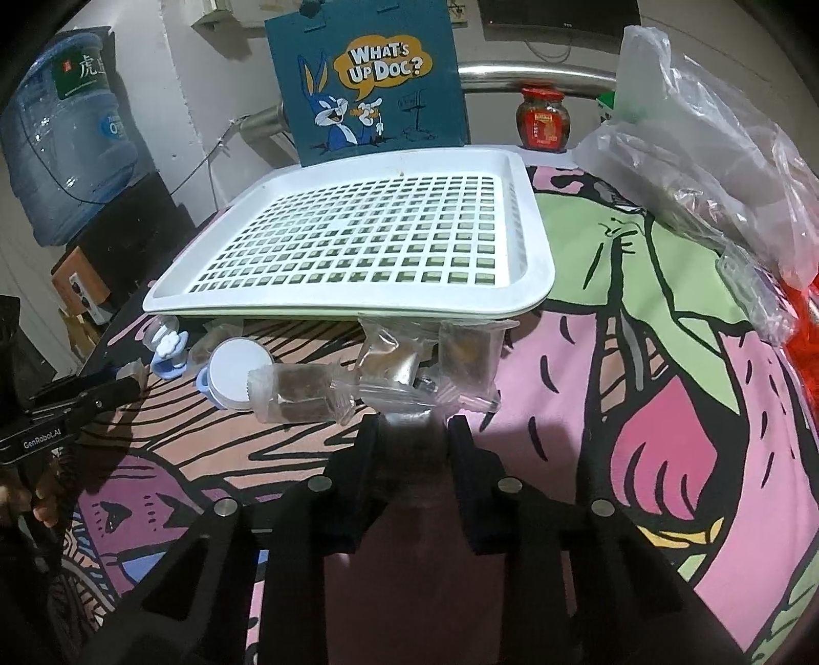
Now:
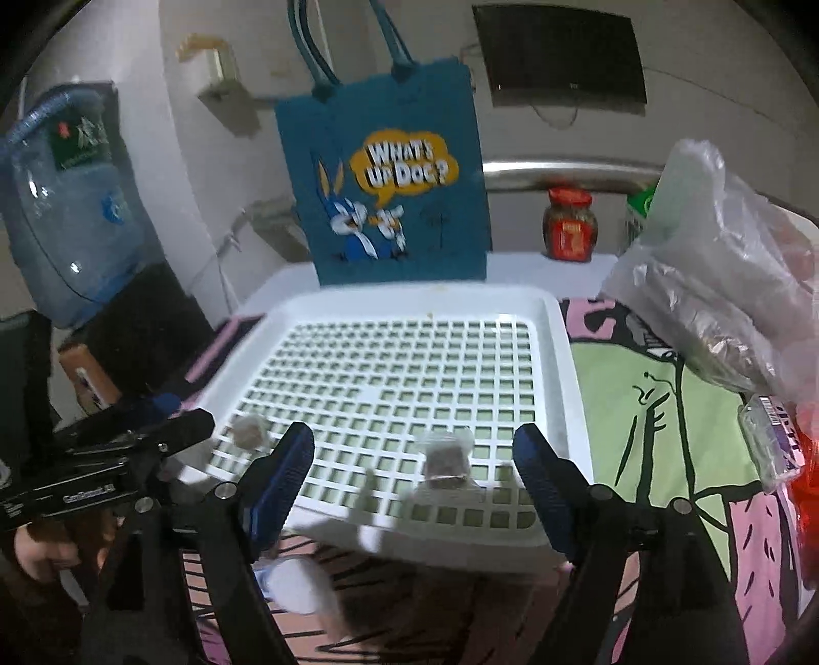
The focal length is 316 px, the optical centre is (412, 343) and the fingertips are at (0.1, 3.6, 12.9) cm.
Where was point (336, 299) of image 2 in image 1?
[314, 171]
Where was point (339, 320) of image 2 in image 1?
[317, 188]
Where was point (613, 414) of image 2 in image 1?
[578, 238]
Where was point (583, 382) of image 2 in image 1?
[546, 217]
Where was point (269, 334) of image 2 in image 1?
[251, 202]
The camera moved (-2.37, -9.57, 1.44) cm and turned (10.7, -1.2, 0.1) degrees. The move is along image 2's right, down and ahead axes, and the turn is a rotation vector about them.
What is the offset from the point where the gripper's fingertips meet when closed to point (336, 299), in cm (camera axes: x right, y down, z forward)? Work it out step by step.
Same point in image 1: (314, 171)
Lens distortion: too large to triangulate
Depth ≈ 35.5 cm
Right of the camera ≈ -8.8 cm
Down from the camera ≈ -5.1 cm
From the fingertips = (right, down, depth) − fingertips = (-8.8, -5.1, 35.5) − (0.1, 3.6, 12.9) = (-8.9, -8.7, 22.6) cm
If I closed now, would that point be between the fingertips? no
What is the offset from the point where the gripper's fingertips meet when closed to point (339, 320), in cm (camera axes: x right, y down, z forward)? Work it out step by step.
Same point in image 1: (317, 188)
Lens distortion: too large to triangulate
Depth ≈ 35.4 cm
Right of the camera = (x − centre x) × depth / focal length = (339 − 412) × 35.4 / 316 = -8.2 cm
Down from the camera = (y − centre y) × depth / focal length = (320 − 343) × 35.4 / 316 = -2.6 cm
From the fingertips = (right, down, depth) − fingertips = (-8.2, -2.6, 35.4) − (0.1, 3.6, 12.9) = (-8.3, -6.2, 22.5) cm
If I closed now, would that point be between the fingertips? no
